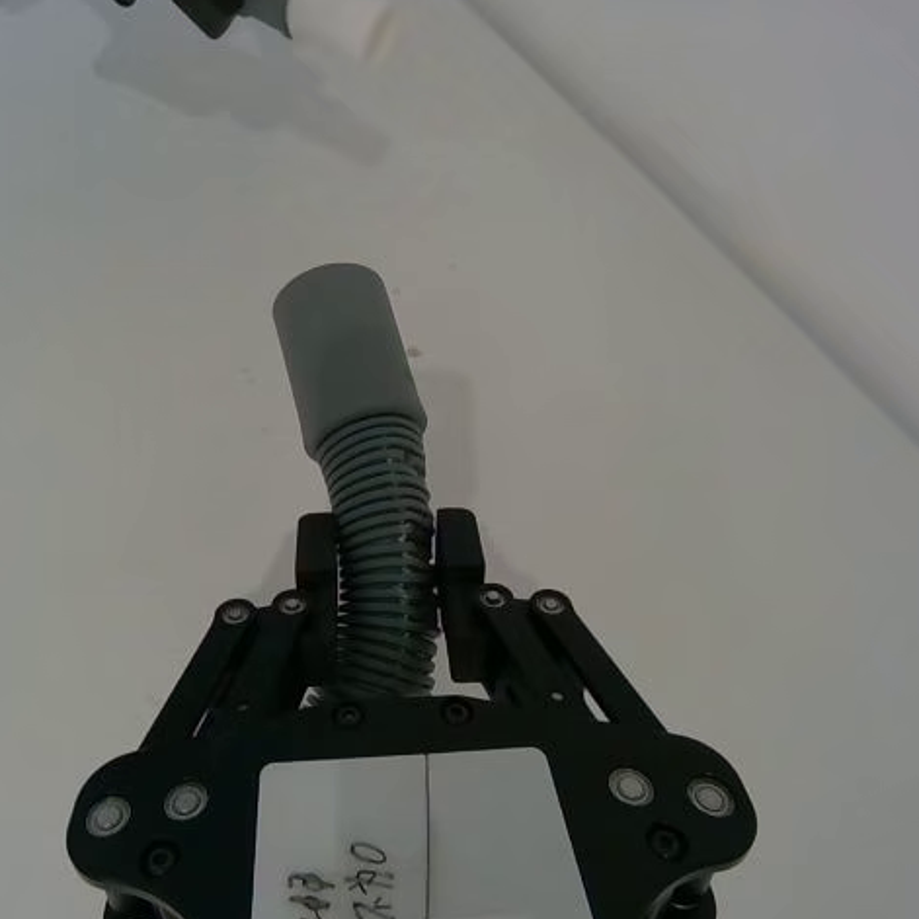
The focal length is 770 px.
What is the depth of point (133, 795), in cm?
10.6
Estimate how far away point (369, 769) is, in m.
0.108
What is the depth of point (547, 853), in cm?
9.6
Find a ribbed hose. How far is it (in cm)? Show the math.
Pixel: (369, 459)
Edges: (340, 557), (430, 555)
Apparent span = √((430 - 340)² + (557 - 555)²) = 90 px
True span ≈ 1.9 cm
Distance from the camera = focal length · true span / apparent span = 770 · 1.9 / 90 = 16.3 cm
